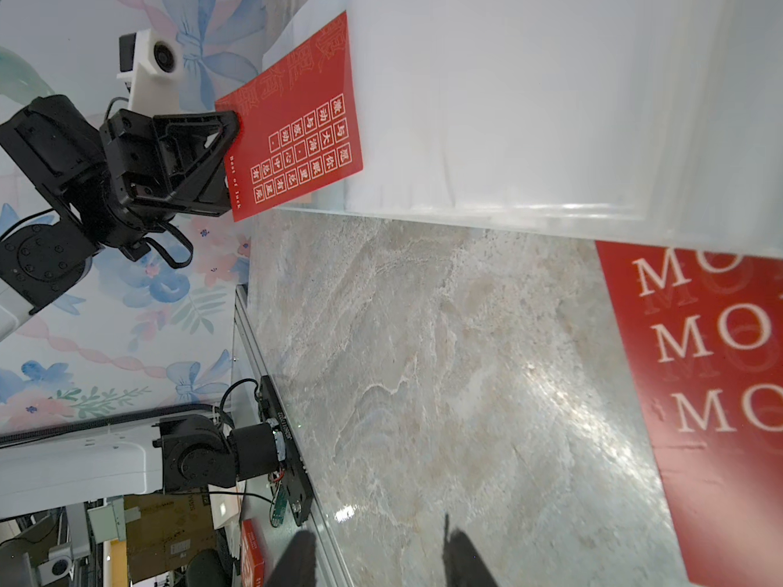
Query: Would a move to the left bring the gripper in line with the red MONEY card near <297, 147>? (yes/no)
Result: Yes
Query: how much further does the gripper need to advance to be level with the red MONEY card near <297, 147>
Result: Around 9.7 inches forward.
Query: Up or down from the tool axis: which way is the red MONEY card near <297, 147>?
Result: You'd move up.
